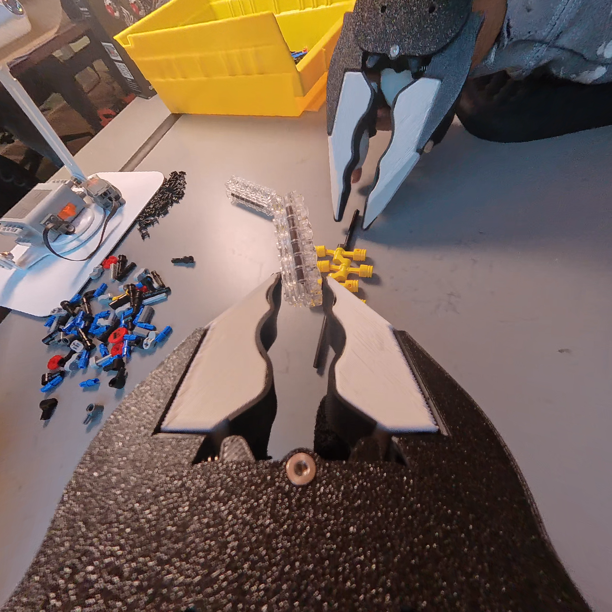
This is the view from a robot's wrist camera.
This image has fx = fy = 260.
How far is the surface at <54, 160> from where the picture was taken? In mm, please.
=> 1683
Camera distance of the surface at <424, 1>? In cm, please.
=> 15.4
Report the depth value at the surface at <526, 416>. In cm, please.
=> 14.0
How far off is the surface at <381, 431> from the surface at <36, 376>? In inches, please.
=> 12.1
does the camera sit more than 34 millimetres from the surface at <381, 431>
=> Yes.
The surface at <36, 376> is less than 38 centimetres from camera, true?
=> Yes.
